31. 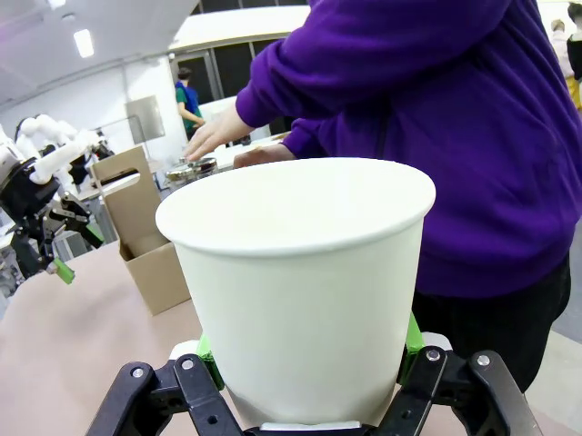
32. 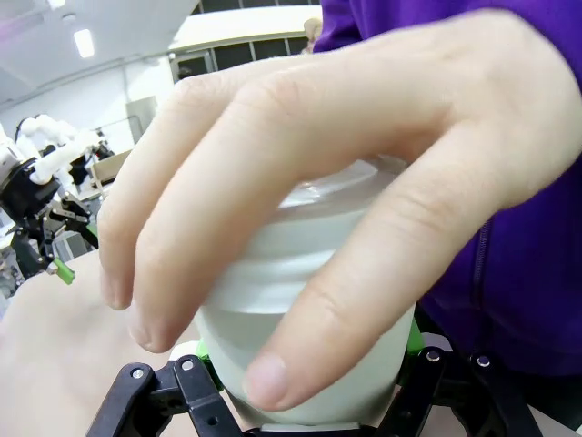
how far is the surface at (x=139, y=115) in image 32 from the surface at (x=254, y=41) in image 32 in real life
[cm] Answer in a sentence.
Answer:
I get 262.9 cm.
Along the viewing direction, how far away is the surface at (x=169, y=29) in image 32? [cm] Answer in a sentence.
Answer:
It's 417.4 cm away.
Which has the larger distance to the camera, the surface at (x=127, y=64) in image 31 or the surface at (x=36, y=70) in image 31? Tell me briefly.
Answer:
the surface at (x=127, y=64) in image 31
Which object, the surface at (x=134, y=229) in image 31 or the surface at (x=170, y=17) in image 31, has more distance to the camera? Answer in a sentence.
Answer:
It would be the surface at (x=170, y=17) in image 31.
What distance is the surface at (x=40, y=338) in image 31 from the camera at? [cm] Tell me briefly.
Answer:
Depth: 41.3 cm.
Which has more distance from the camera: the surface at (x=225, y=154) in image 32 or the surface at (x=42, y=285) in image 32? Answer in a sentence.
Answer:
That would be the surface at (x=42, y=285) in image 32.
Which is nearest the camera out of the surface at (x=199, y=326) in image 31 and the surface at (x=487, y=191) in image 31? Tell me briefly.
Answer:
The surface at (x=487, y=191) in image 31, it seems.
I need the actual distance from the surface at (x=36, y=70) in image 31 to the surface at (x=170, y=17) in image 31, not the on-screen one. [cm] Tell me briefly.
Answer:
Estimated: 213.8 cm.
